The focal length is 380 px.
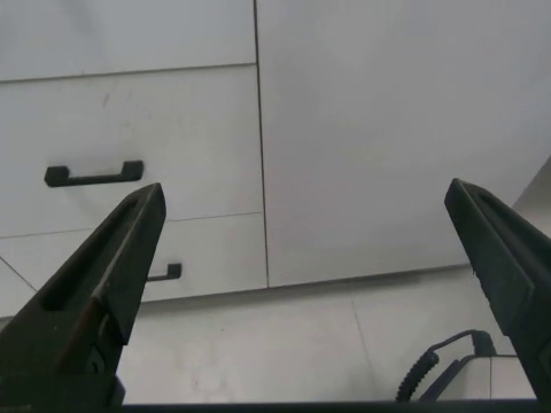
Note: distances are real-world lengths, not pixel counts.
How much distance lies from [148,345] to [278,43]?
0.555m

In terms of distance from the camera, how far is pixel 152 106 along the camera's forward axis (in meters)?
0.352

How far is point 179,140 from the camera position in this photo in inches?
15.16

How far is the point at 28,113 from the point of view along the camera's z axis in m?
0.344

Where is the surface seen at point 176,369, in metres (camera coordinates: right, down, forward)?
(-0.167, 0.275, 0.627)

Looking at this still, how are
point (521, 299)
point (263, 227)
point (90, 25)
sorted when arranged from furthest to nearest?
point (263, 227)
point (90, 25)
point (521, 299)

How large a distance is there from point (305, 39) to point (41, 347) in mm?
309

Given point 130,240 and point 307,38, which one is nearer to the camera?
point 130,240

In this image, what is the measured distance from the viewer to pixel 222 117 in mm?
370

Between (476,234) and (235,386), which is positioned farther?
(235,386)

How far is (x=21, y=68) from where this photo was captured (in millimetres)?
310

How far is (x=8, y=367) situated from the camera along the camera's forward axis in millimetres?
65

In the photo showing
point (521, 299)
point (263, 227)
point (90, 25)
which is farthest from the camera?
point (263, 227)

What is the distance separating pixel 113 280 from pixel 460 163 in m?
0.462

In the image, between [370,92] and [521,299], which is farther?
[370,92]

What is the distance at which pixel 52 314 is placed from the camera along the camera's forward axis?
0.075m

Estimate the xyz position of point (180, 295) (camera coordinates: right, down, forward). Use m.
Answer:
(-0.155, 0.145, 0.610)

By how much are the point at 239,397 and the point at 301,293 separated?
21.4 cm

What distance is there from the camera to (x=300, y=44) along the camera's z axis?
0.321 metres

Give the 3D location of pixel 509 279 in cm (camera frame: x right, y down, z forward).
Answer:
(5.8, 1.8, 9.2)

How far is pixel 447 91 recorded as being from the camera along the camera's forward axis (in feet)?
1.230

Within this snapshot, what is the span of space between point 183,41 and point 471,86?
0.922 feet

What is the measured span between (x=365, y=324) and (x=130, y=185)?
48.1cm
